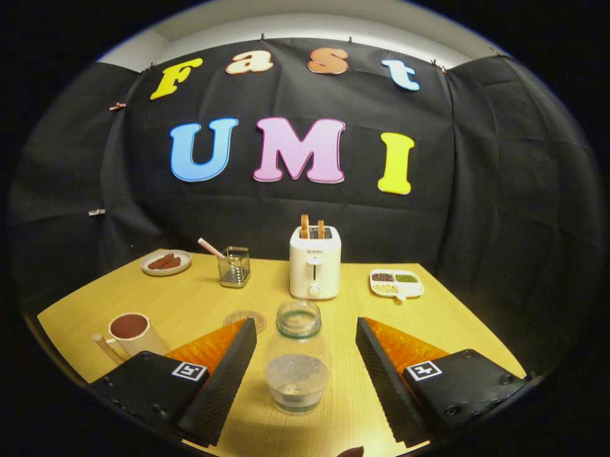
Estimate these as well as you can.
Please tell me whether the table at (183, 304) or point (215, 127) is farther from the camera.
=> point (215, 127)
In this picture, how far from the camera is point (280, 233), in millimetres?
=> 802 millimetres, roughly.
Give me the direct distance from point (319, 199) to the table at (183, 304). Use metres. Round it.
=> That's roughly 0.60 metres.
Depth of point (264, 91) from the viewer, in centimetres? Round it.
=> 68 centimetres, roughly.
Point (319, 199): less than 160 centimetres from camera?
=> Yep.
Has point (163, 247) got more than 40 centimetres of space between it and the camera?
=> Yep.
